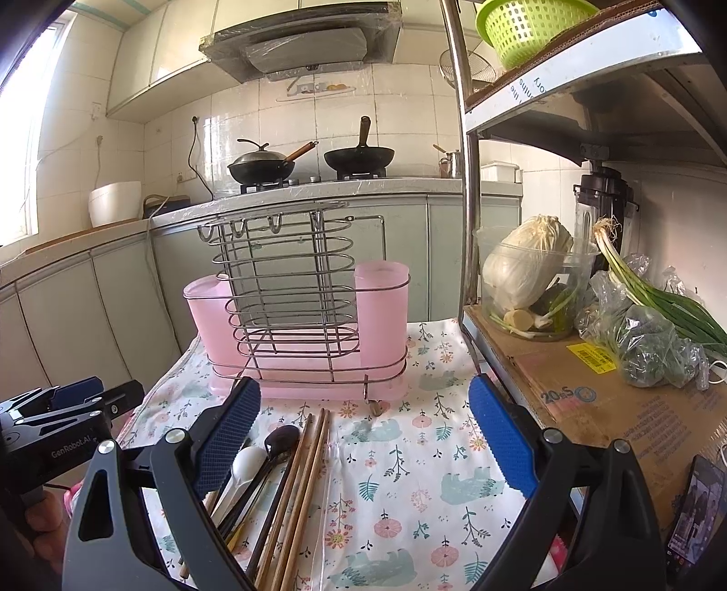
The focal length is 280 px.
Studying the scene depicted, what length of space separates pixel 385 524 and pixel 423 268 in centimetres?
90.3

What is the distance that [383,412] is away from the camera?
0.324m

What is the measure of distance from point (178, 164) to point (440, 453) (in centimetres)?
194.7

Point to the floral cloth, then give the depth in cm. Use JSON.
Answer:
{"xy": [409, 478], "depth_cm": 23.2}

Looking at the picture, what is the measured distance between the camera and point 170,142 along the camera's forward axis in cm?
126.6

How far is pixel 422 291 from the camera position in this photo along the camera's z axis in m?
1.041

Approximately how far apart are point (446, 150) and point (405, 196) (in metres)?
0.700

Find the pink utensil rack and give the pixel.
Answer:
(296, 318)

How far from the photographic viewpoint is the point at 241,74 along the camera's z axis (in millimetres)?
1076

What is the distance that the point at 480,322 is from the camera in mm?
468

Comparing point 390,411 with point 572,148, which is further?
point 572,148

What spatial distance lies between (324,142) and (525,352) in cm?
143.0

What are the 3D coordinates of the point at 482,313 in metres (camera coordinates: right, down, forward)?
(0.219, 0.025, 0.488)

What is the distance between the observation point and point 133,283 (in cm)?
84.9

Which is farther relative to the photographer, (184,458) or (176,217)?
(176,217)

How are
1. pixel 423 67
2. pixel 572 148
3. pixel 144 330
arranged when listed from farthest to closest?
pixel 423 67, pixel 144 330, pixel 572 148

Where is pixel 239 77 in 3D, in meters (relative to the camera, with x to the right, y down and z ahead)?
(-0.716, -1.274, 1.098)

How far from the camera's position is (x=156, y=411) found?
0.302 m

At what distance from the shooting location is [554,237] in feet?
1.261
